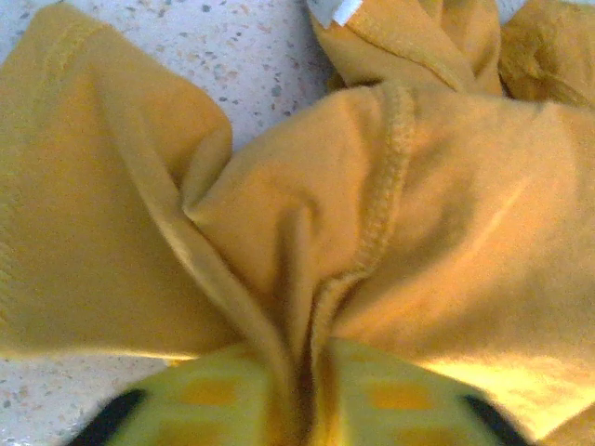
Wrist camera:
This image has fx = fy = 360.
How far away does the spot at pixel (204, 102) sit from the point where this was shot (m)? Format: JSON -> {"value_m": 0.125}
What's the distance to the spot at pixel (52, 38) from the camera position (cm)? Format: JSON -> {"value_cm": 11.0}
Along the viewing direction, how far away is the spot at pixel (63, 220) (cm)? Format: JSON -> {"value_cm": 10.9}
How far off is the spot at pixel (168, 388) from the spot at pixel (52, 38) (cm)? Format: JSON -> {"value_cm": 11.1}
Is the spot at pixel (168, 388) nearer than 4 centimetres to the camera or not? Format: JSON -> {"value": false}
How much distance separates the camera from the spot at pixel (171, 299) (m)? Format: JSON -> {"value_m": 0.106}
